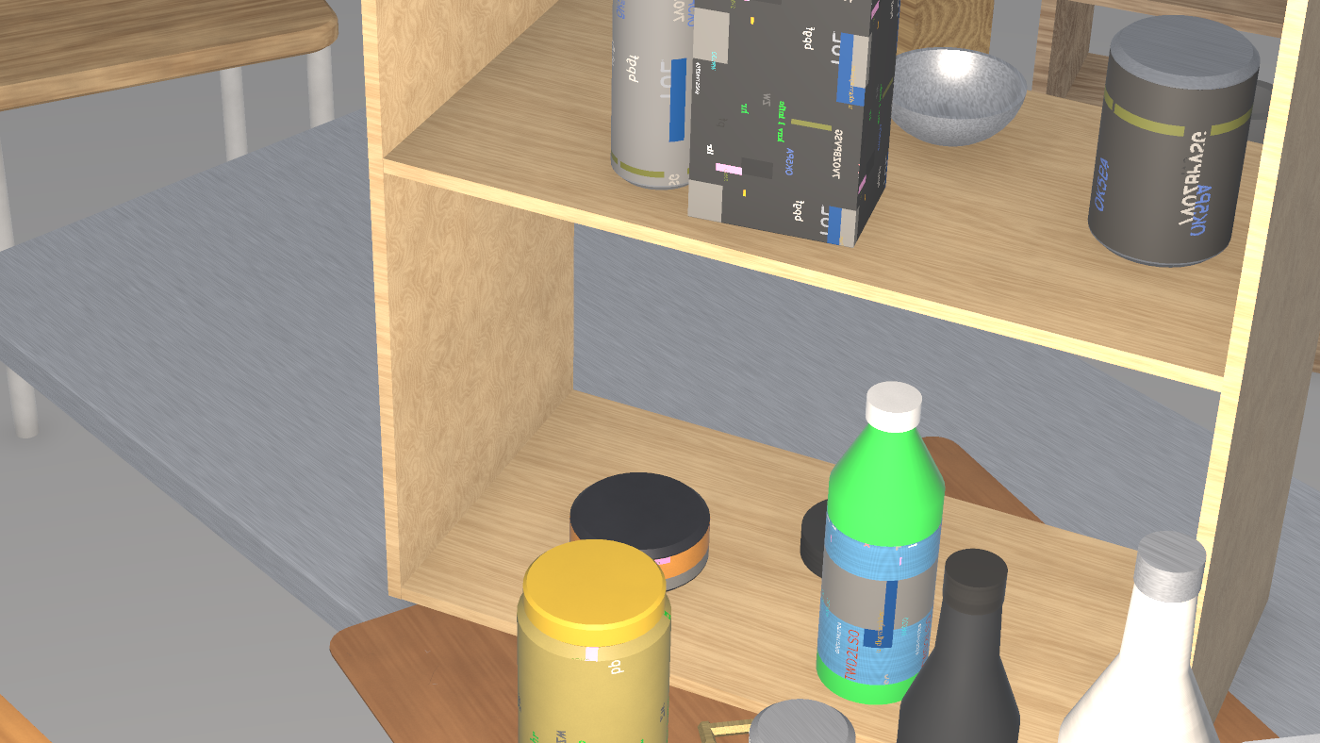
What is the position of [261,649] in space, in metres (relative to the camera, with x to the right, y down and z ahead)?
(-0.420, 0.293, 2.848)

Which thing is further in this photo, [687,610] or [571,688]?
[687,610]

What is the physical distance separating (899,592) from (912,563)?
20 mm

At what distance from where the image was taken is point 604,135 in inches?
58.22

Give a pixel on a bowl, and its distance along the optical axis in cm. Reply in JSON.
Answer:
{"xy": [954, 94], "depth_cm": 150.9}

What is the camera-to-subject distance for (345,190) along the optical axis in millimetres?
2022

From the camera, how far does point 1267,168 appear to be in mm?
1230

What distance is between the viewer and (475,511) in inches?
66.30

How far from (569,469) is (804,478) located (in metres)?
0.150

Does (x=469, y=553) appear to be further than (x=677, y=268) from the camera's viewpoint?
No

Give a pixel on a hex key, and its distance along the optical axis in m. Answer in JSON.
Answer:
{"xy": [722, 729], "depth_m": 1.527}

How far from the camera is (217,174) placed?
2.037m

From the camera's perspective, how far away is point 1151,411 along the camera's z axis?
5.930 feet

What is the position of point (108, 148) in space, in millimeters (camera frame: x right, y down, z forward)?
(-757, -306, 3708)

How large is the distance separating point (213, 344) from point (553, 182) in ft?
1.607

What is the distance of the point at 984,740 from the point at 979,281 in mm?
230

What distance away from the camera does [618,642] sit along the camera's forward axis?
4.581 feet

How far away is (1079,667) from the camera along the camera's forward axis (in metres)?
1.574

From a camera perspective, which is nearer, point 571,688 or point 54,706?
point 571,688
